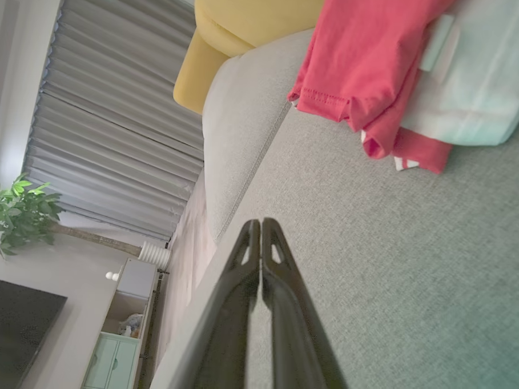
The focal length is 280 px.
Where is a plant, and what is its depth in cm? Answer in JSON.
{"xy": [22, 215], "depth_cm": 285.2}
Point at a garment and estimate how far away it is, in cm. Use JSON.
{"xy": [357, 73], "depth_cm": 17.8}
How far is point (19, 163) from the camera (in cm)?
344.7
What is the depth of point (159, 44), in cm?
323.4
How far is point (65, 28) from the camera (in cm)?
300.9
